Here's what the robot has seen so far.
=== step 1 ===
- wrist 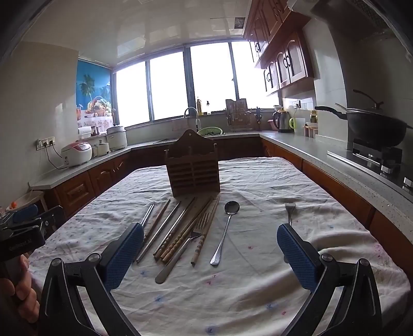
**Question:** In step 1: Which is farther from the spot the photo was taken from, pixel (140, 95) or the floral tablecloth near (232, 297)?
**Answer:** Pixel (140, 95).

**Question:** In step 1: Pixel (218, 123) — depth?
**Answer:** 2.0 m.

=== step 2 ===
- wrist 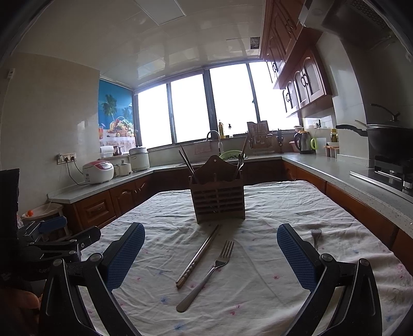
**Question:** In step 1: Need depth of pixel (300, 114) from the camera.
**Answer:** 1.5 m.

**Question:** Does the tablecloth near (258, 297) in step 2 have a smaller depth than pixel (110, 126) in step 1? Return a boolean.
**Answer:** True

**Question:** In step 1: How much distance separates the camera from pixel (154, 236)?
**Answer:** 0.3 m.

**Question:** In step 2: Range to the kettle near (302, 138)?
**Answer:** 1.4 m.

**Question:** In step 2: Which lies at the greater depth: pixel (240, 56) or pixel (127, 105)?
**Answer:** Pixel (127, 105).

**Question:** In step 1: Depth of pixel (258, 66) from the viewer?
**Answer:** 1.6 m.

